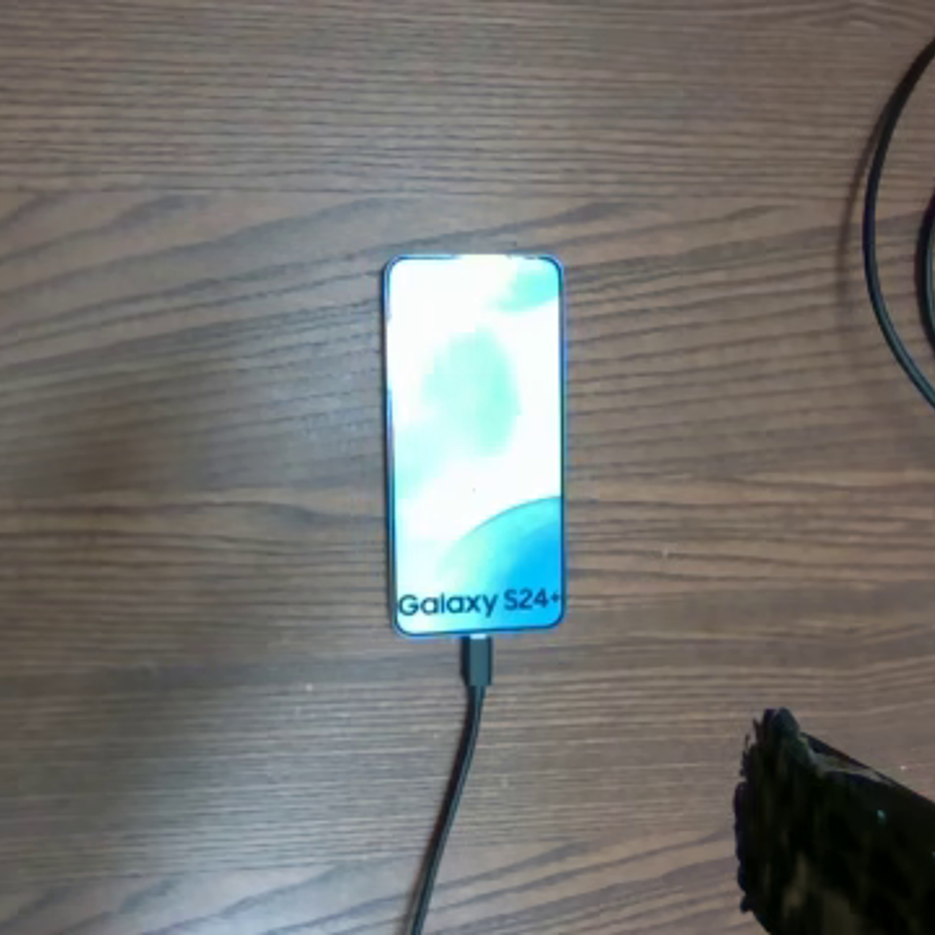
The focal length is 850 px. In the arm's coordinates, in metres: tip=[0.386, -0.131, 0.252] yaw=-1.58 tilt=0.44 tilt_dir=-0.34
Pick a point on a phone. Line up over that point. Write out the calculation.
Phone: pixel (473, 307)
Where the gripper would land: (256, 526)
Gap right in the picture ≈ 0.088 m
Gap up in the picture ≈ 0.091 m
Picture right, in the arm's axes = (cos(yaw), sin(yaw)) = (cos(-1.58), sin(-1.58)) = (-0.009, -1.000)
Picture up, in the arm's axes = (-sin(yaw), cos(yaw)) = (1.000, -0.009)
Move = gap right × picture right + gap up × picture up = 0.088 × (-0.009, -1.000) + 0.091 × (1.000, -0.009) = (0.090, -0.089) m
Target = tip + move = (0.386, -0.131) + (0.090, -0.089) = (0.476, -0.220) m
Length of the move = √(0.090² + (-0.089)²) = 0.127 m
Lined up before moving (within 0.02 m)? 0.127 ≥ 0.02, so no
